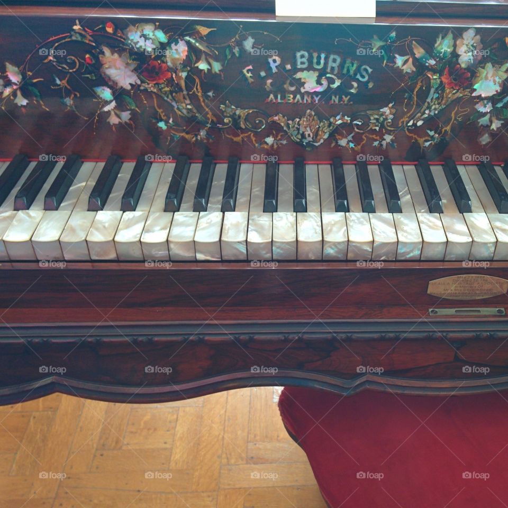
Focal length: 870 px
Tell me the distance from the viewpoint to the white piano key at (28, 225).
Options: 23.1 centimeters | 74.1 centimeters | 50.2 centimeters | 34.0 centimeters
74.1 centimeters
If I'm looking through this camera, how far away is the black piano key at (104, 183)?
Options: 77.4 centimeters | 40.9 centimeters
77.4 centimeters
At what distance from the camera does the point at (30, 248) appear?
Options: 15.2 centimeters | 73.4 centimeters | 33.4 centimeters
73.4 centimeters
what depth is the point at (89, 71) at
Options: 247.9 centimeters | 136.2 centimeters | 74.9 centimeters
74.9 centimeters
the depth at the point at (363, 306)?
Options: 120.6 centimeters | 292.1 centimeters | 187.7 centimeters | 77.5 centimeters
77.5 centimeters
Using depth, how far is the white piano key at (28, 225) from the black piano key at (104, 183)?
Options: 7.8 centimeters | 17.1 centimeters | 3.5 centimeters
7.8 centimeters
How far off is the point at (289, 8) from whoever took this picture?
Options: 232.6 centimeters | 128.9 centimeters | 419.6 centimeters | 71.4 centimeters
71.4 centimeters
